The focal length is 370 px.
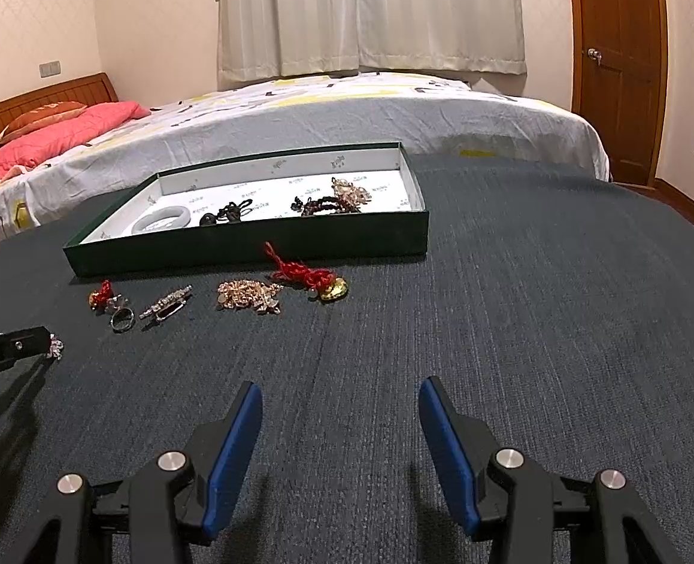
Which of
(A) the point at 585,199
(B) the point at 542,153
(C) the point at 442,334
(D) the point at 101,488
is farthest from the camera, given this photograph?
(B) the point at 542,153

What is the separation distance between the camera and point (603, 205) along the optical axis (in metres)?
0.323

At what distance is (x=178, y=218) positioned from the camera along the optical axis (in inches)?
13.66

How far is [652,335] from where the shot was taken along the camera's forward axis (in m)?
0.170

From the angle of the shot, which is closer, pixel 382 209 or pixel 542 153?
pixel 382 209

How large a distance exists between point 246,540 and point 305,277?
0.165 meters

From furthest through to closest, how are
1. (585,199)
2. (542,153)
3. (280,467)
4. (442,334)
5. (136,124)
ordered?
(136,124) > (542,153) > (585,199) > (442,334) > (280,467)

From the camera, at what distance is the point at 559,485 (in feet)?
0.219

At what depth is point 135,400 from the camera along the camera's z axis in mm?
167

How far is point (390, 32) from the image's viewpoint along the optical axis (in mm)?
1570

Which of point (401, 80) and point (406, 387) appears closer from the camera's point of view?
point (406, 387)

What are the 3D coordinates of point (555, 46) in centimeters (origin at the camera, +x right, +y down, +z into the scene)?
(120.2, -137.1, 153.2)

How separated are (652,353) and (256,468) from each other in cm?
22.5

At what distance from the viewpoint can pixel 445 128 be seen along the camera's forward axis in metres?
0.574

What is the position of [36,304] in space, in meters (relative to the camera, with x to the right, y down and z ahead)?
(-0.300, 0.018, 0.260)

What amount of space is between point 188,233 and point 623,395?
30.1 cm

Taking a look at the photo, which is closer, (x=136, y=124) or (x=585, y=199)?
(x=585, y=199)

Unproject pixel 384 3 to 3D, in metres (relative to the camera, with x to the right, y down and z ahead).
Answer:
(0.198, -1.436, 1.478)

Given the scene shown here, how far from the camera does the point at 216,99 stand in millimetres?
1346

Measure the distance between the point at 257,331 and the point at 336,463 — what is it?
3.87 inches

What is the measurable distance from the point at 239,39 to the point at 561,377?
213.5 cm

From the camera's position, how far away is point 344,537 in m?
0.109

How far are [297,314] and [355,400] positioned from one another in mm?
75
